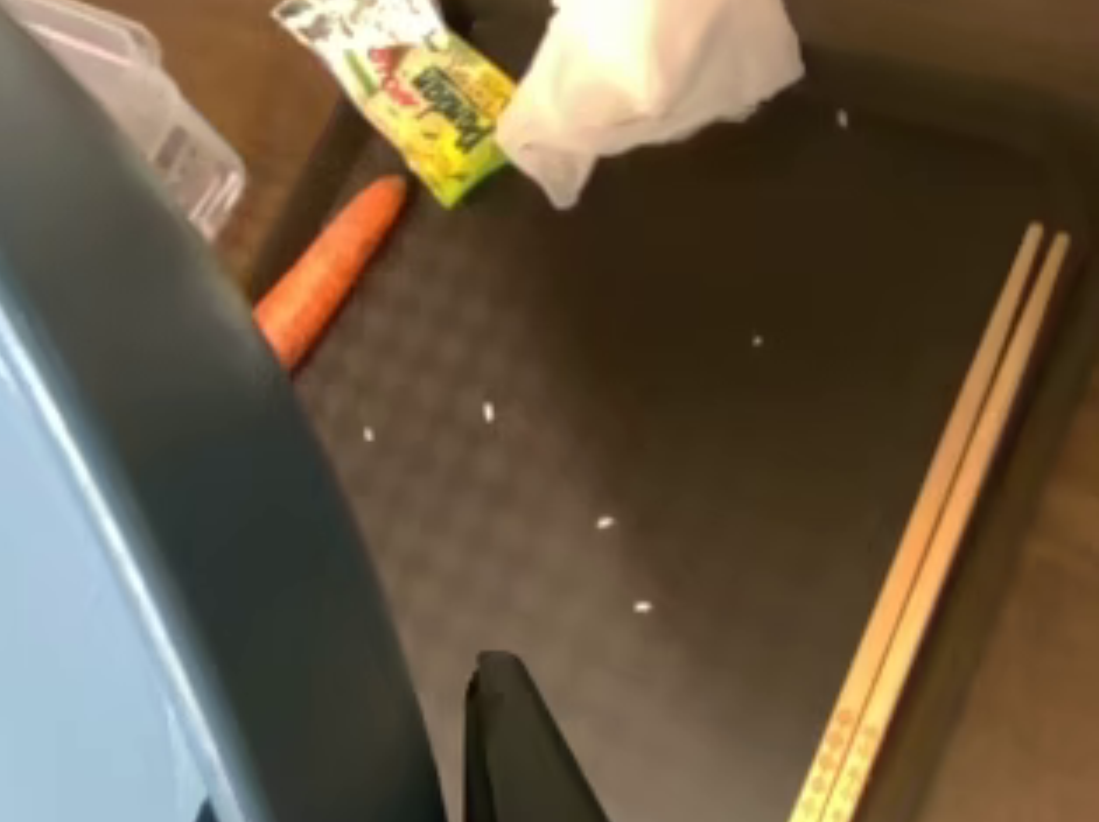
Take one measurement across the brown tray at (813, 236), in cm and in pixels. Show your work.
Physical size ≈ 25.4 cm
Opposite edges: (336, 320), (1007, 583)
Size in the image = √((1007 − 336)² + (583 − 320)²) = 721 px
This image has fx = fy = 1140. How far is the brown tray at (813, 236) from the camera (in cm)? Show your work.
Depth = focal length × physical size / size in the image = 1140 × 25.4 / 721 = 40.2 cm
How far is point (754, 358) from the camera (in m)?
0.390
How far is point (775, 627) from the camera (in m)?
0.356
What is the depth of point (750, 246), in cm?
40.5
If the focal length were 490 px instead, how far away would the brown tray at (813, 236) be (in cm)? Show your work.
Depth = focal length × physical size / size in the image = 490 × 25.4 / 721 = 17.3 cm
